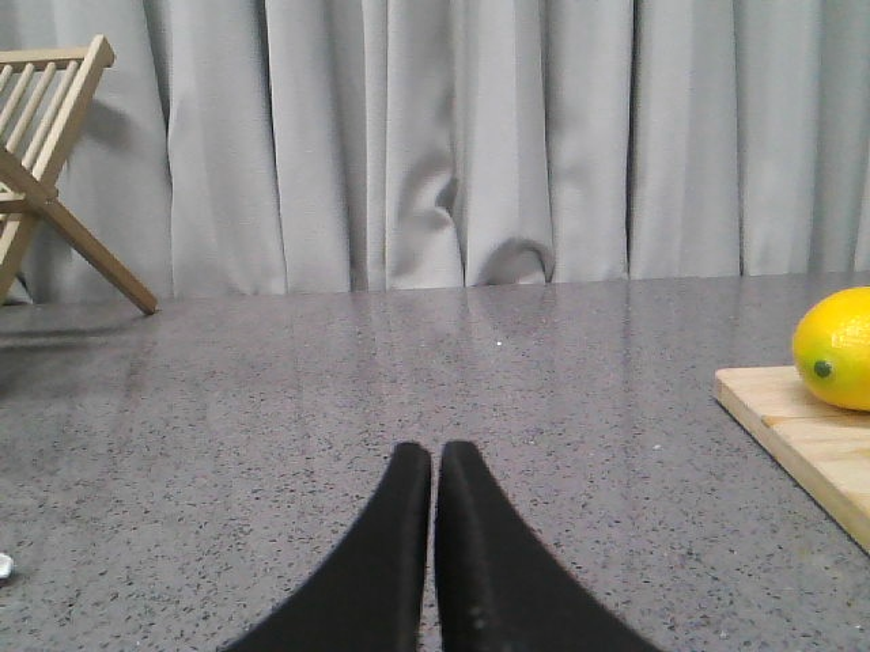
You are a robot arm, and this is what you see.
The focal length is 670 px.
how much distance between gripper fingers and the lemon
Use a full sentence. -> The lemon lies roughly 29.1cm from the fingertips.
